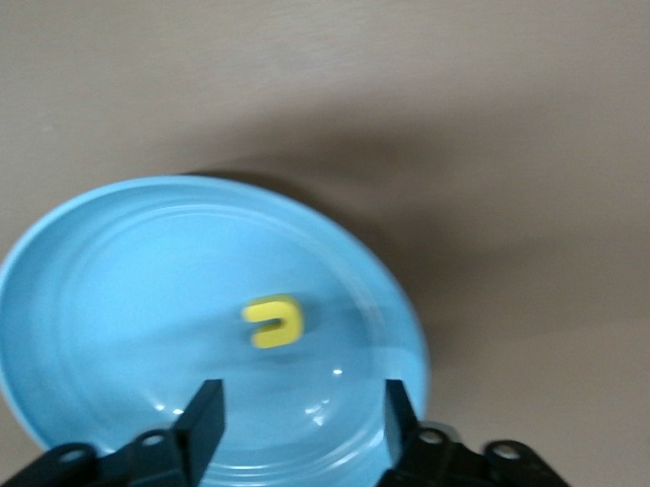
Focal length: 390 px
Q1. distance the spot at pixel (230, 18) and the round blue plate near (61, 304)
[centimetres] Return JSON.
A1. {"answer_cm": 14.8}

Q2. What's the range from the camera to the round blue plate near (61, 304)? [centimetres] Return JSON.
A2. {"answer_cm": 18.3}

Q3. Is the spot at pixel (605, 134) further away from the camera than the spot at pixel (374, 456)? Return JSON.
A3. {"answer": false}

Q4. Kindly provide the distance between the spot at pixel (605, 134) and the spot at pixel (47, 72). [centimetres] Return JSON.
A4. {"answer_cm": 23.2}

Q5. Depth estimate for the spot at pixel (20, 236), please. [centimetres] Return JSON.
A5. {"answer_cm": 18.6}

Q6. Let me know whether the spot at pixel (255, 339) is farther from the camera than 10 cm. Return JSON.
A6. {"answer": true}

Q7. Need depth of the spot at pixel (230, 18) from the camera. [centimetres] Return JSON.
A7. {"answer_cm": 15.1}

Q8. i need the depth for the spot at pixel (47, 72)
[centimetres] Return JSON.
A8. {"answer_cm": 15.9}

